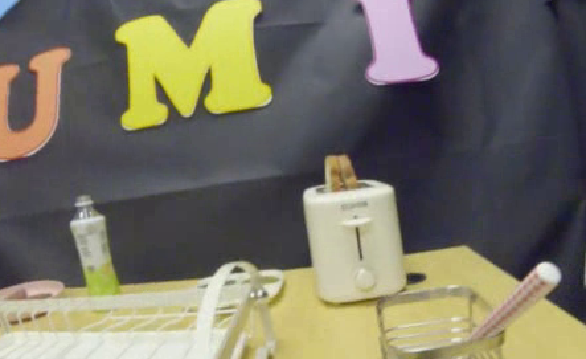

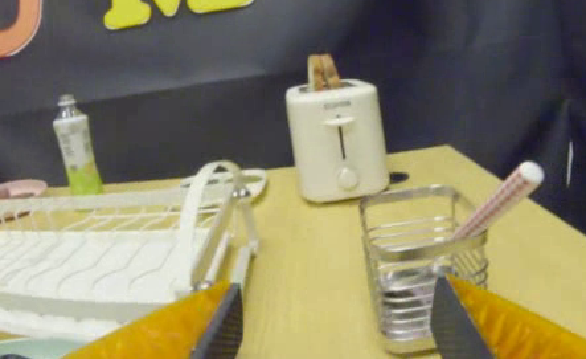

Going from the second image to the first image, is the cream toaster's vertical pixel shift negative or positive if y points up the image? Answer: negative
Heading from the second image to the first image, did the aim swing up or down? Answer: up
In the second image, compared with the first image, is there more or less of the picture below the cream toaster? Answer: more
